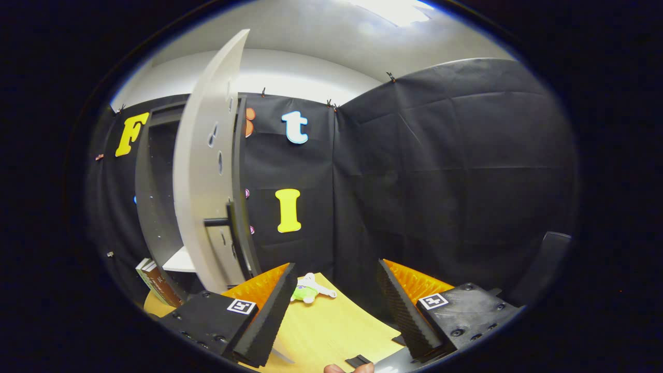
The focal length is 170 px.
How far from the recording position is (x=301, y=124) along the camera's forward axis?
1.04 meters

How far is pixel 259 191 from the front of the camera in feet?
3.00

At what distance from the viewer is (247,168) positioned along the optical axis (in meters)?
0.88

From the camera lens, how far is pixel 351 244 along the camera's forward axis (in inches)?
44.39

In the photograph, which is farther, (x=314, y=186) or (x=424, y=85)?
(x=314, y=186)

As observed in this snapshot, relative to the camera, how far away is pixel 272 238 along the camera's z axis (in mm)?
938

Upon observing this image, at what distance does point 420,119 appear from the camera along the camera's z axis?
704 mm

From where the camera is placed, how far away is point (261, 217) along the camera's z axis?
0.91 meters

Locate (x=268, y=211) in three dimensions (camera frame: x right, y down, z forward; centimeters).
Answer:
(-39.3, 12.0, 93.6)

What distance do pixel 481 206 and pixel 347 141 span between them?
3.153ft

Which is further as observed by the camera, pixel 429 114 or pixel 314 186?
pixel 314 186

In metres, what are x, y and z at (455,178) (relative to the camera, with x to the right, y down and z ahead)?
(0.528, -0.075, 0.612)

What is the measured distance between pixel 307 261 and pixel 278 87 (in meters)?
1.49

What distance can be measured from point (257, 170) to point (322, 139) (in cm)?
50.6

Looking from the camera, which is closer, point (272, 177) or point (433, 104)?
point (433, 104)

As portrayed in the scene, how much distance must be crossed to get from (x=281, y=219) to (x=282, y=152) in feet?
1.55

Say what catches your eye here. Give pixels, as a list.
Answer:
- desk (332, 331)
- cabinet (155, 207)
- plush toy (309, 289)

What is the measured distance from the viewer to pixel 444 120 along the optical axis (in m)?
0.60
